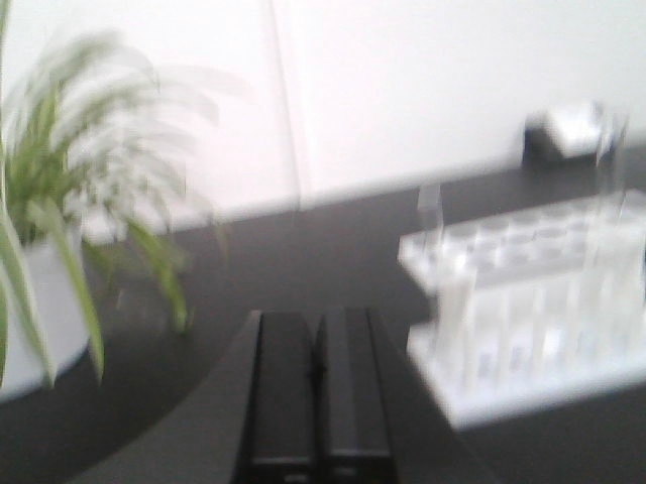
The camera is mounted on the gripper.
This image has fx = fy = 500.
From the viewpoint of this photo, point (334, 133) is 91.4 centimeters away.
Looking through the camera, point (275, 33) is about 84.0 centimeters away.
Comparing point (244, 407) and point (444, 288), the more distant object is point (444, 288).
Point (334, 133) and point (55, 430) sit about 65.5 centimeters from each other.
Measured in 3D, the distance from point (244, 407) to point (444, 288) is 34.1 centimeters.
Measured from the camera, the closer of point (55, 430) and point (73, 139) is point (55, 430).
